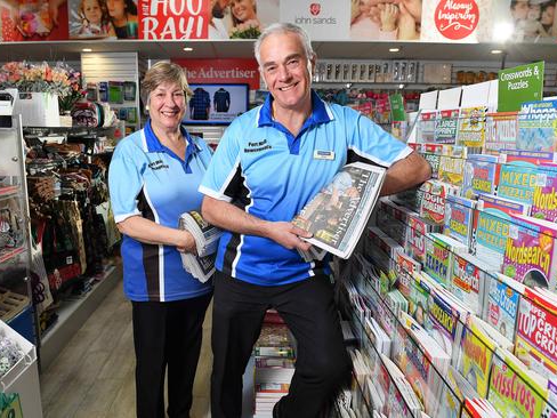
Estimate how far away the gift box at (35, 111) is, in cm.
371.5
